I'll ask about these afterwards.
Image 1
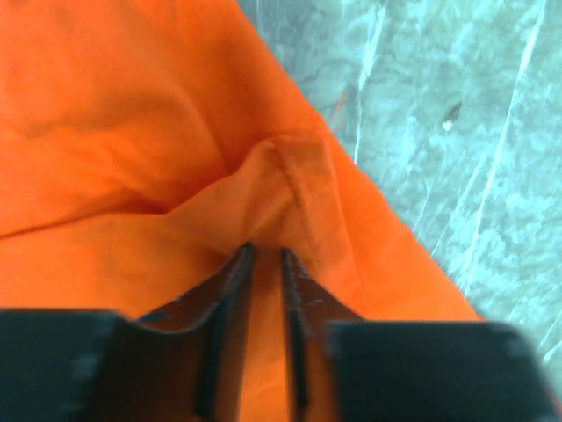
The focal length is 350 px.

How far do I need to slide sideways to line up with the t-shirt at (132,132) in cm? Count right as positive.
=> -4.5
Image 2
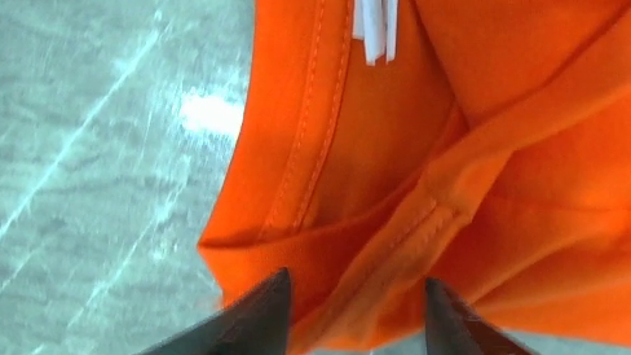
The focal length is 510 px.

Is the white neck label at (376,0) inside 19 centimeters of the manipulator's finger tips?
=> Yes.
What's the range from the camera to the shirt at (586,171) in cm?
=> 14.4
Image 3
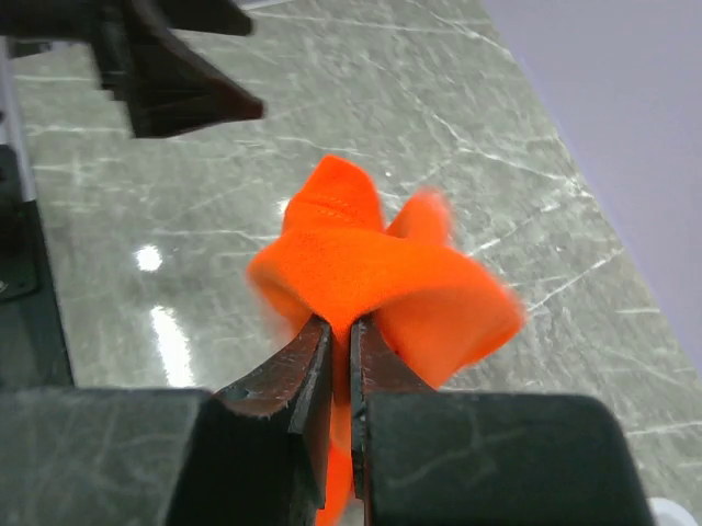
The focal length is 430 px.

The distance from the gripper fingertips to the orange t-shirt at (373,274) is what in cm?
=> 1.8
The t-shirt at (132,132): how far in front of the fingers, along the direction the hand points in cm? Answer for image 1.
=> 1.4
